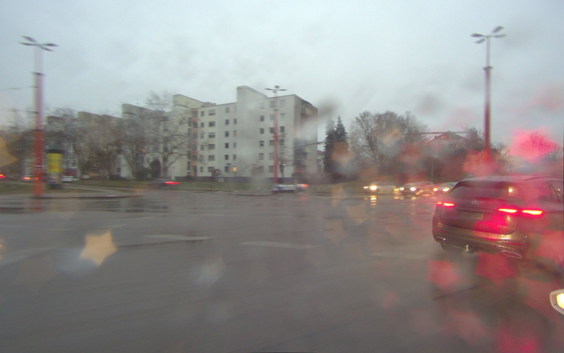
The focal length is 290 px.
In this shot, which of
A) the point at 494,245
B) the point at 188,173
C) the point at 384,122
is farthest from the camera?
the point at 188,173

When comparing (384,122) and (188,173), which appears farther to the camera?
(188,173)

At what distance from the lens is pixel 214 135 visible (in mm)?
72276

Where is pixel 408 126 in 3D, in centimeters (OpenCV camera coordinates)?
(2103, -847, 4879)

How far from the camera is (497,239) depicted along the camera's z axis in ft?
13.7

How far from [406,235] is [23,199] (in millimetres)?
30202

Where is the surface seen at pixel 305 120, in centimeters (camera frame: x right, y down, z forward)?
(481, -1257, 6478)

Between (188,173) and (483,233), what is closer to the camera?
(483,233)

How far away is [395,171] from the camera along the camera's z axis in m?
55.8

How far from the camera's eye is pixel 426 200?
5041 millimetres

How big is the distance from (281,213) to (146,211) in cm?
543

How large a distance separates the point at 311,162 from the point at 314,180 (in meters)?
16.3

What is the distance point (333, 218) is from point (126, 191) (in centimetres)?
2448

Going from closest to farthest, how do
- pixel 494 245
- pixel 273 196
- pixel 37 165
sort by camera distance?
pixel 494 245 < pixel 37 165 < pixel 273 196

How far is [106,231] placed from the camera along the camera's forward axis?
734cm

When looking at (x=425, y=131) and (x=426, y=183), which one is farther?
(x=425, y=131)

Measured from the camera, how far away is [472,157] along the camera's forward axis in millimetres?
19572

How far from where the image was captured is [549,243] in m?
4.45

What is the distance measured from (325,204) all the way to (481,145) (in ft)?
51.9

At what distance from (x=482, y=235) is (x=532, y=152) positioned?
23966 mm

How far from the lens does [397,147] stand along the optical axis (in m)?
53.1

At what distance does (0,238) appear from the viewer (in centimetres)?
636

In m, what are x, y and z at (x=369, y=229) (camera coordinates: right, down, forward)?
(2.42, 1.39, 8.16)
